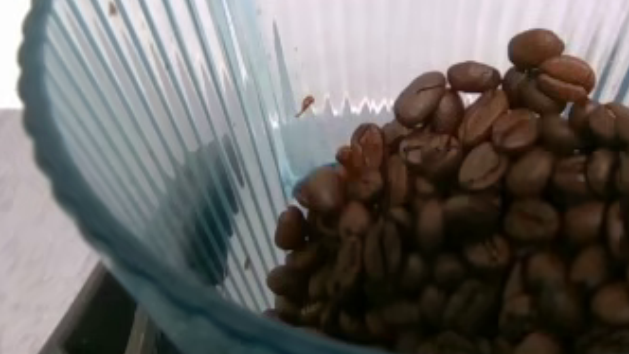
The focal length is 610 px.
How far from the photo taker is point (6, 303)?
410 mm

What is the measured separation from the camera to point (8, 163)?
493mm

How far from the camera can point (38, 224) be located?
44.9 cm

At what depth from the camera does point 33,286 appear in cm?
41.4

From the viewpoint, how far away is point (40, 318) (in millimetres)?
398
